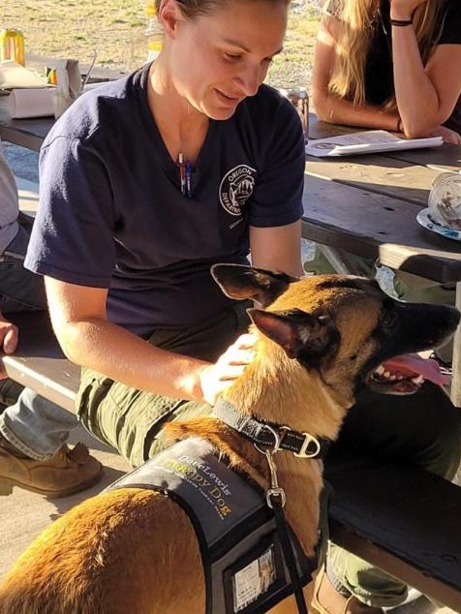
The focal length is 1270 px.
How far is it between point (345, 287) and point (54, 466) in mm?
1721

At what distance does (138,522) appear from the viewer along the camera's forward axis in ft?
6.98

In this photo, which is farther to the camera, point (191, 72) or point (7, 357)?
point (7, 357)

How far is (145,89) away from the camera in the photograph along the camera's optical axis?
9.12ft

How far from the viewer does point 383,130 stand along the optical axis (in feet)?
13.8

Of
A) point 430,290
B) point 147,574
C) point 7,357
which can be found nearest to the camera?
point 147,574

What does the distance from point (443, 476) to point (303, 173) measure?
774mm

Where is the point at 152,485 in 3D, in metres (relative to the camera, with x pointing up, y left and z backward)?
(-0.31, 0.14, -2.23)

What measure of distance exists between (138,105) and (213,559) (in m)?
1.05

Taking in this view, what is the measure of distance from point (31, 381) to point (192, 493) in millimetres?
1154

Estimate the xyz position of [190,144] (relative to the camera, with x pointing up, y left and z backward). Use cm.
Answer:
(35, 9, -279)

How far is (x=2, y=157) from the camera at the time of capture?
12.7 ft

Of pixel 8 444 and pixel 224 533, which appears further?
pixel 8 444

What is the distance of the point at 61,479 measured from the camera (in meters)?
3.95

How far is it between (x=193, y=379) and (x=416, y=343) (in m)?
0.45

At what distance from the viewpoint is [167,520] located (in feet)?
7.08

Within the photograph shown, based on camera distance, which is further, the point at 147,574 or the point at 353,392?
the point at 353,392

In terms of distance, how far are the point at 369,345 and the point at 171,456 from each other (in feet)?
1.45

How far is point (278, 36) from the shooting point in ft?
8.48

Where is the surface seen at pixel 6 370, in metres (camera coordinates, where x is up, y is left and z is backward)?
(-0.17, 0.60, -3.40)

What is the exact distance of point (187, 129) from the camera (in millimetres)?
2769

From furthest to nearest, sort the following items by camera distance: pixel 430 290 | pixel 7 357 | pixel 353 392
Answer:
pixel 430 290, pixel 7 357, pixel 353 392

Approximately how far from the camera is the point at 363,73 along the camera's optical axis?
14.2 feet
